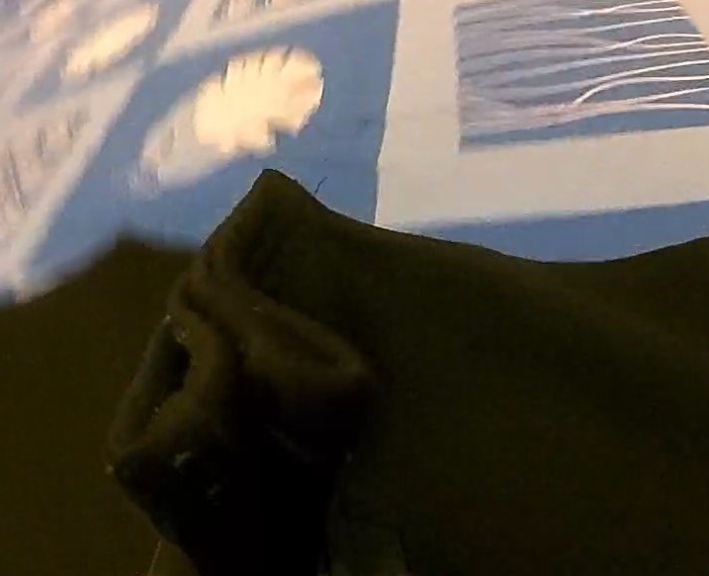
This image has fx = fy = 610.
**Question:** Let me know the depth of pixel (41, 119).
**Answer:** approx. 52 cm

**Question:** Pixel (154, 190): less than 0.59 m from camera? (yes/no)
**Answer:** yes

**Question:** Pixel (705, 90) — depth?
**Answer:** approx. 26 cm

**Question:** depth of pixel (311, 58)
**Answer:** approx. 39 cm

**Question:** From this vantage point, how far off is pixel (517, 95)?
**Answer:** approx. 30 cm

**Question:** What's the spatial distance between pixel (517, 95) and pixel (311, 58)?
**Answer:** approx. 16 cm

